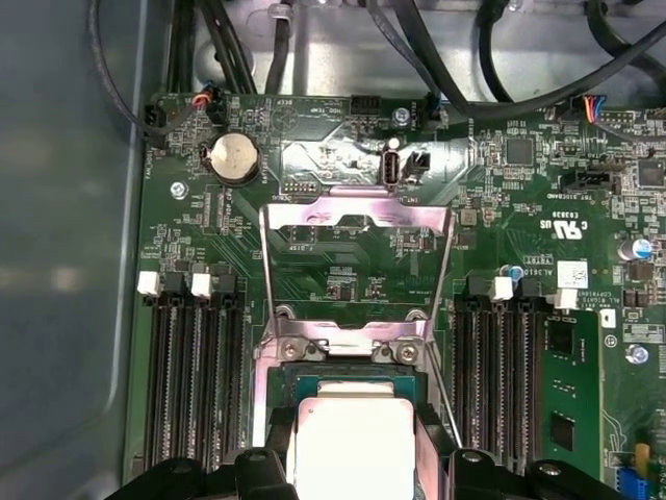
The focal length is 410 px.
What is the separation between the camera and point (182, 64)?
19.6 centimetres

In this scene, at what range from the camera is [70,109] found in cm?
13.0

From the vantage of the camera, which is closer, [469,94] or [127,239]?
[127,239]

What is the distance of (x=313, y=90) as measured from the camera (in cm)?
19.5

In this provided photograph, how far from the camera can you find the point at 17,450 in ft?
0.372

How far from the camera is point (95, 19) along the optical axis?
5.45 inches

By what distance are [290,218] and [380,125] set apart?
0.246ft

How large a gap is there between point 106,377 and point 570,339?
6.89 inches

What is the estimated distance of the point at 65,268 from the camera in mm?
131

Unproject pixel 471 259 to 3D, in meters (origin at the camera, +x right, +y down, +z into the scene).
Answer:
(0.060, 0.002, 0.174)

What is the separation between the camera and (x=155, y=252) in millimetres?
174

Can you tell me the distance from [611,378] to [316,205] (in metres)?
0.145

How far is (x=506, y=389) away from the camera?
0.543 ft

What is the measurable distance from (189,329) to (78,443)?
53 millimetres

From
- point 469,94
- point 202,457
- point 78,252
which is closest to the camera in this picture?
point 78,252

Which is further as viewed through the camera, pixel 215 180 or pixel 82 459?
pixel 215 180

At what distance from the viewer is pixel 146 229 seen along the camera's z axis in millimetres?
175

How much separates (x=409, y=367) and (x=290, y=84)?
138 mm

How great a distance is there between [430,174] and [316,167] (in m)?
0.049

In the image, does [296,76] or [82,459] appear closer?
[82,459]

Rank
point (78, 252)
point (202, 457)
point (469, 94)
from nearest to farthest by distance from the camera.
1. point (78, 252)
2. point (202, 457)
3. point (469, 94)

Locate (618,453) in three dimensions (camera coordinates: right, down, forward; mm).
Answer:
(118, 82, 168)

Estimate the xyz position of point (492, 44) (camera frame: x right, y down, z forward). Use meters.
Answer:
(0.078, -0.101, 0.197)
